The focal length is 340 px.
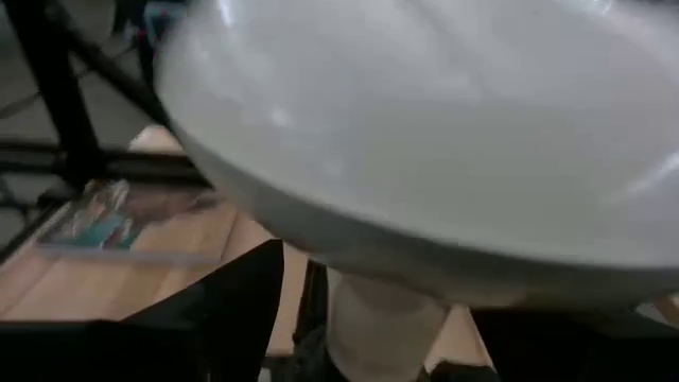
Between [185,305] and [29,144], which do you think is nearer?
[185,305]

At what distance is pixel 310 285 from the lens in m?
0.23

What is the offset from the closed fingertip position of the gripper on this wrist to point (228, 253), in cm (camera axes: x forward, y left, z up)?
(32.3, 15.3, -5.8)

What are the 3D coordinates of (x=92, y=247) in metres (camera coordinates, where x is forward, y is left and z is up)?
(0.409, 0.299, -0.067)

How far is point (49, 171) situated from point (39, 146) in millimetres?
73

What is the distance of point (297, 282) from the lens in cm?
40.9

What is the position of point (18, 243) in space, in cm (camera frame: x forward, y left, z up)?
(41.2, 39.1, -6.2)

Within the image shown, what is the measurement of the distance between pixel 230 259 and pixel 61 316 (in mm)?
173

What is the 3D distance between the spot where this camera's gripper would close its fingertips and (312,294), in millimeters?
125

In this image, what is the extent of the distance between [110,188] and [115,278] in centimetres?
17.7

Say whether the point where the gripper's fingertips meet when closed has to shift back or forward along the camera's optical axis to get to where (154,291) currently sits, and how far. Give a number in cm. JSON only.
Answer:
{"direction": "forward", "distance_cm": 26.9}

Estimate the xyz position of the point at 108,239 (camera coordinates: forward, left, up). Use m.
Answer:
(0.422, 0.289, -0.058)

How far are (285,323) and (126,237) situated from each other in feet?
0.77

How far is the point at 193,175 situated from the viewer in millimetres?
531

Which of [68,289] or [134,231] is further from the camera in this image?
[134,231]

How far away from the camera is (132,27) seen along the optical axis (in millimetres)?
2094

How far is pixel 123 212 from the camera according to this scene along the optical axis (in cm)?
46.3

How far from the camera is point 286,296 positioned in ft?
1.28

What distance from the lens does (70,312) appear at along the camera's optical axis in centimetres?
34.9

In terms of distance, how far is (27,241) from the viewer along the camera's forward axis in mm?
416

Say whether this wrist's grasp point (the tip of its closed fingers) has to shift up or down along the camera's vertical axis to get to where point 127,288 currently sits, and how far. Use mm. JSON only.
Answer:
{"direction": "down", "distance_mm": 88}

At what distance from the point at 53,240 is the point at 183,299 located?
1.551ft

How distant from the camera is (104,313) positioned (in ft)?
1.15

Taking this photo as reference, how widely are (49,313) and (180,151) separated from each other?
30.6 cm

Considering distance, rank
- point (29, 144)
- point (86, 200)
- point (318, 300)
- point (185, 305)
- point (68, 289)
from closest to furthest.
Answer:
point (185, 305) → point (318, 300) → point (68, 289) → point (86, 200) → point (29, 144)

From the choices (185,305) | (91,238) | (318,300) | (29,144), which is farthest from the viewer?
(29,144)
